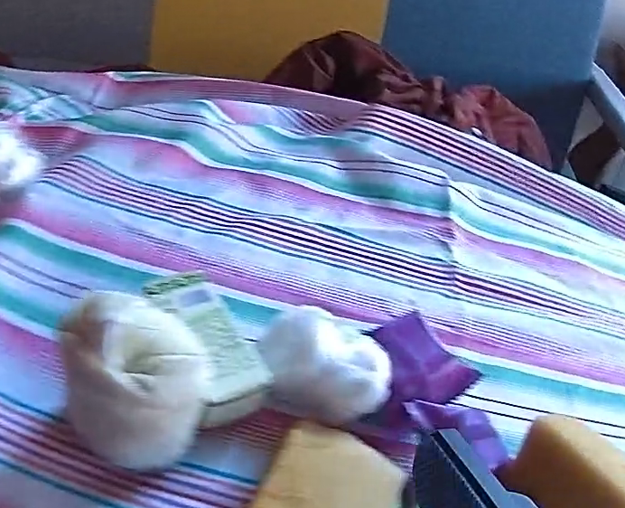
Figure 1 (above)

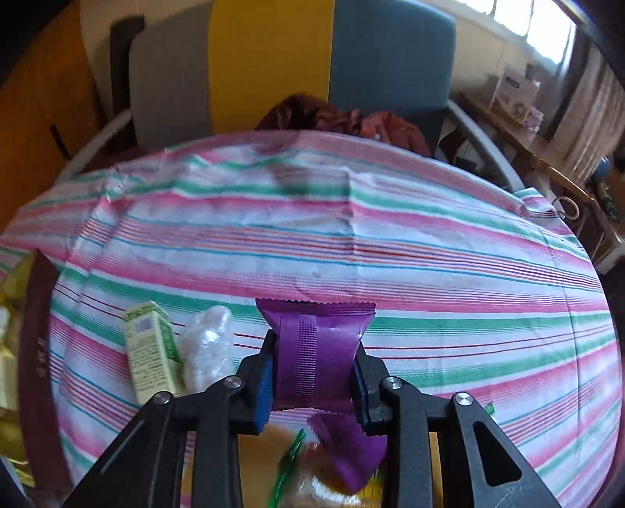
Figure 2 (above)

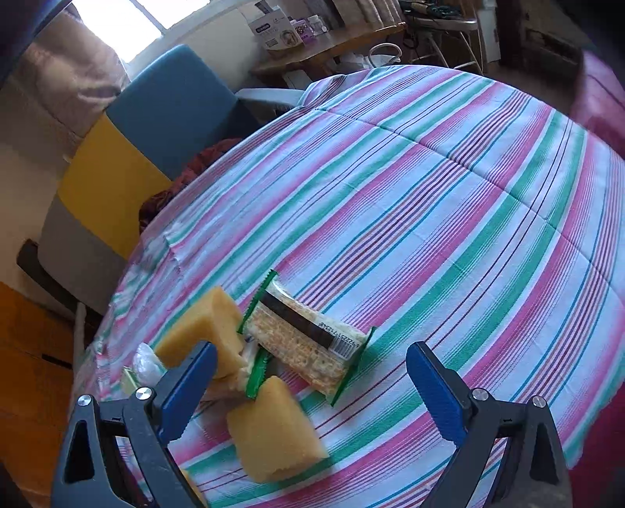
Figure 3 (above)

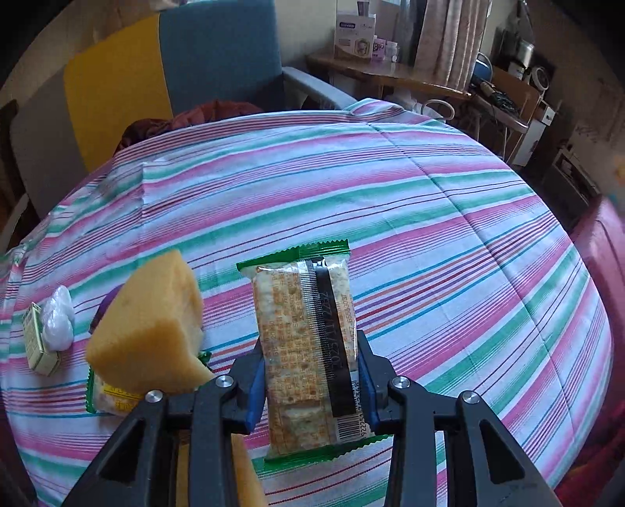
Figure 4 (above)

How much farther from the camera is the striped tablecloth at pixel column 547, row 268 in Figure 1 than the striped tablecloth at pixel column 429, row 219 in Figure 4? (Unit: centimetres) 17.4
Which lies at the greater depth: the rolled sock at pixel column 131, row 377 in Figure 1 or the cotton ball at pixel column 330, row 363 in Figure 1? cotton ball
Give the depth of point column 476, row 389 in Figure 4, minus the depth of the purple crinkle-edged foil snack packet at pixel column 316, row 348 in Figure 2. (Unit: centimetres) 3.3
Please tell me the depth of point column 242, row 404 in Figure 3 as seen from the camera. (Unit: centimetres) 15.2
